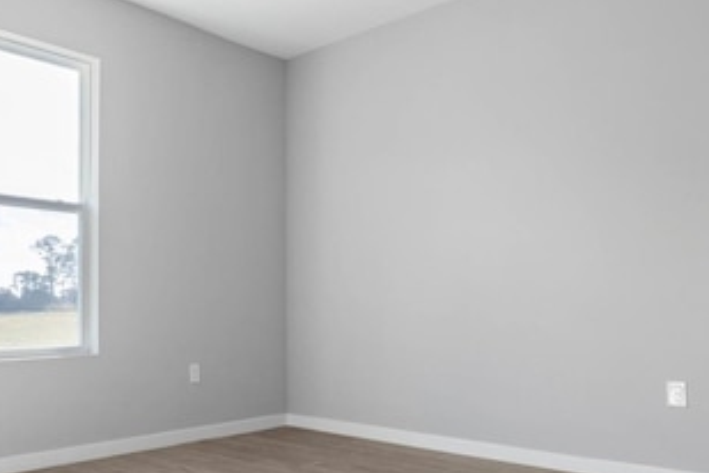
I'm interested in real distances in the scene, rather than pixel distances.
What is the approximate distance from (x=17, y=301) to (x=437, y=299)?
241cm

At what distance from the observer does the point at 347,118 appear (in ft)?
15.8

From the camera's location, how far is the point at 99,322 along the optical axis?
11.9 feet

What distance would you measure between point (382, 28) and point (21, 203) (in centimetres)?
253

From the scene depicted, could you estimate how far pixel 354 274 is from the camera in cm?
466

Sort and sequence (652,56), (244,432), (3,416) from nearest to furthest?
(3,416) → (652,56) → (244,432)

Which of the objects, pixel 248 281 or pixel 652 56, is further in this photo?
pixel 248 281

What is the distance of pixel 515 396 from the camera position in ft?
13.0

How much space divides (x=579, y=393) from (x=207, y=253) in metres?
2.24

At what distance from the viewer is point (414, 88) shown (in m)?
4.52

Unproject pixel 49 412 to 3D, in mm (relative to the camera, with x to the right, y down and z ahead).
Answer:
(-1581, 908, 3321)

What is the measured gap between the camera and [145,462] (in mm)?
3494

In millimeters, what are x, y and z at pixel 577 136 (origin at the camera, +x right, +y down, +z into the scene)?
(1078, -482, 3943)

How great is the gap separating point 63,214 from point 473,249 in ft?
7.63

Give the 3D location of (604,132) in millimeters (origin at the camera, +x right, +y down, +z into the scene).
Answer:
(1180, -489, 3864)

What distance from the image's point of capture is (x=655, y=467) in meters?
3.54

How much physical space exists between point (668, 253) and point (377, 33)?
7.17 ft

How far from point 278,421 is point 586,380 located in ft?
6.71

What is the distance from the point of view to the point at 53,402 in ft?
11.0

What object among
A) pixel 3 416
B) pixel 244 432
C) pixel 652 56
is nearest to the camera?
pixel 3 416

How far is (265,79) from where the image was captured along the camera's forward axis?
4968 mm

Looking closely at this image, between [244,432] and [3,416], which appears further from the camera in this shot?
[244,432]
